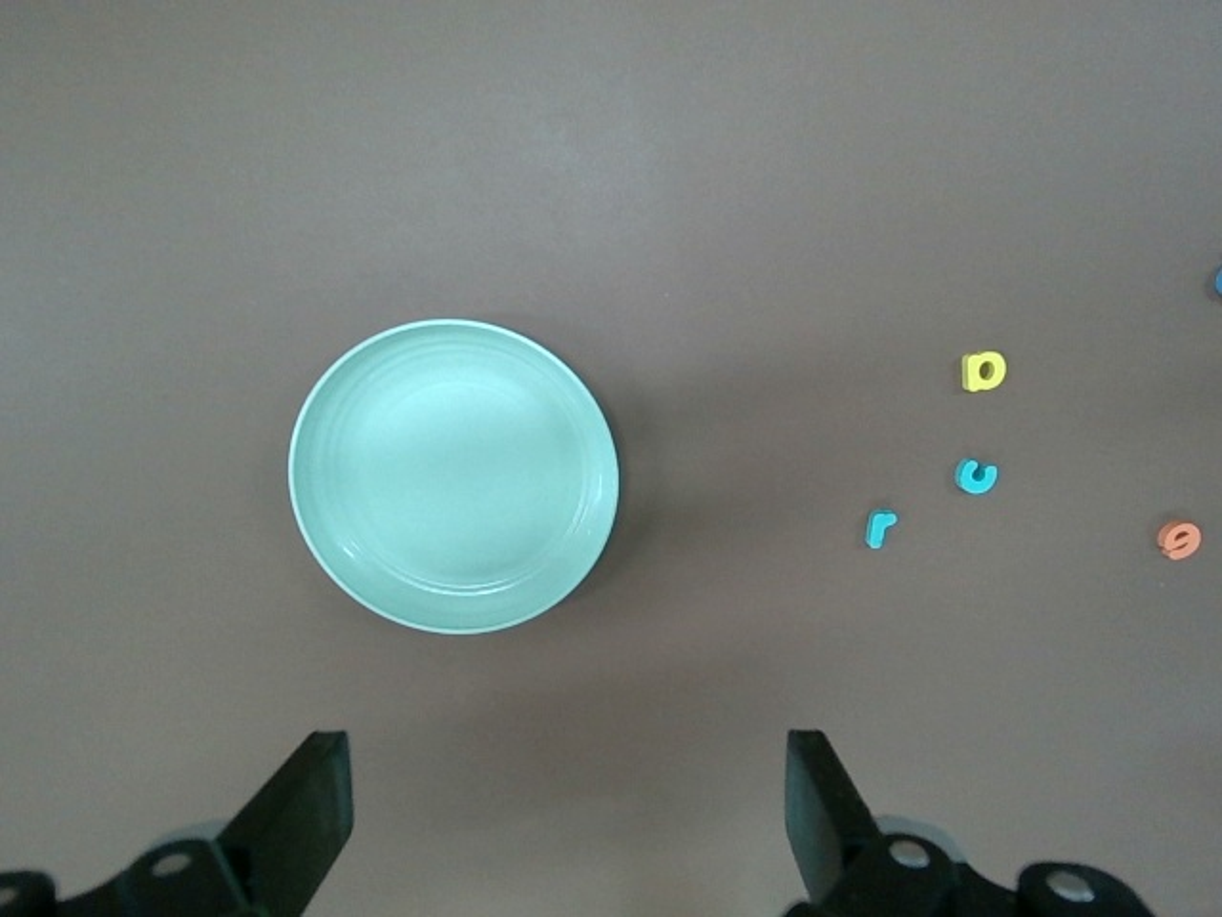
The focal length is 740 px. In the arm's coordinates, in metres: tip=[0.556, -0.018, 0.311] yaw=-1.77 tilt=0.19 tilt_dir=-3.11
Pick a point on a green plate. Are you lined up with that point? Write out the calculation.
Green plate: pixel (457, 476)
Going straight down, the gripper lands at: (577, 432)
Gap right in the picture ≈ -0.076 m
Gap up in the picture ≈ -0.028 m
Picture right, in the arm's axes = (cos(yaw), sin(yaw)) = (cos(-1.77), sin(-1.77)) = (-0.198, -0.980)
Picture up, in the arm's axes = (-sin(yaw), cos(yaw)) = (0.980, -0.198)
Move = gap right × picture right + gap up × picture up = -0.076 × (-0.198, -0.980) + (-0.028) × (0.980, -0.198) = (-0.012, 0.080) m
Target = tip + move = (0.556, -0.018) + (-0.012, 0.080) = (0.544, 0.062) m
Distance to move = √((-0.012)² + 0.080²) = 0.081 m
Lined up (within 0.02 m)? 0.081 ≥ 0.02, so no
